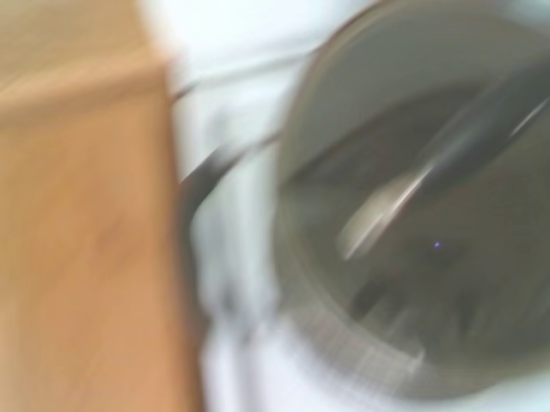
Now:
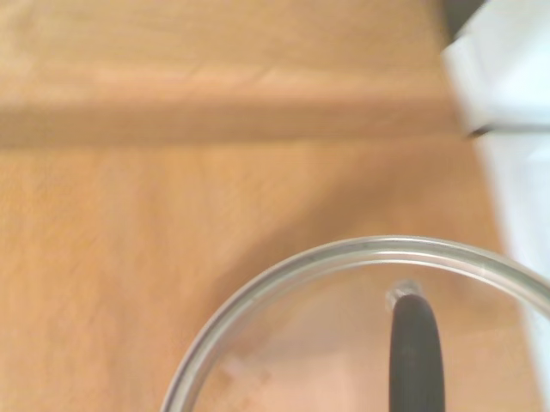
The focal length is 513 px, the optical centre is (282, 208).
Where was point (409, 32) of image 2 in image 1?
[97, 17]
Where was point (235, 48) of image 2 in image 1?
out of view
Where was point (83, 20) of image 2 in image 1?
out of view
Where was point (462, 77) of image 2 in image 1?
[152, 44]
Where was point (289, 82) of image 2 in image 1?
out of view
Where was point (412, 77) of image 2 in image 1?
[96, 57]
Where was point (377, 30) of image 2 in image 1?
[65, 25]
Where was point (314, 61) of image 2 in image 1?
[7, 67]
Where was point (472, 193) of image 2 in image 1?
[151, 147]
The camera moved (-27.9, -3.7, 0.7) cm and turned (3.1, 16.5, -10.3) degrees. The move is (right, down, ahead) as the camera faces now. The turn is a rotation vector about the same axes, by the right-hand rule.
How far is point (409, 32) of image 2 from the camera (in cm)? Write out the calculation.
In image 1: (97, 17)
Lens distortion: small
With the camera's turn undone = (97, 17) rotated by (-3.1, -16.5, 10.3) degrees = (-45, -26)
Shift in x = -45 − 409 = -454 px
Pixels from centre = -45 − 282 = -327 px
Depth = (focal length × move right − pixels from centre × move ahead) / shift = (513 × (-27.9) − (-327) × 0.7) / (-454) = (-14312.7 − (-228.9)) / (-454) = -14083.8 / (-454) = 31.0 cm
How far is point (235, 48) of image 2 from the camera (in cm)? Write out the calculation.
In image 1: out of view, so can't triangulate
Depth ≈ 27.3 cm
